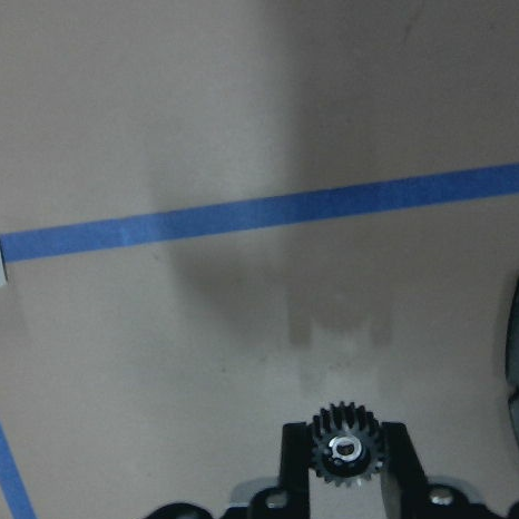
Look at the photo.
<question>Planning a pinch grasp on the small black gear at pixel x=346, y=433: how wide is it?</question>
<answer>Approximately 2.1 cm</answer>
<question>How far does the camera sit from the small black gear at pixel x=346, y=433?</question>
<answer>Approximately 14.8 cm</answer>
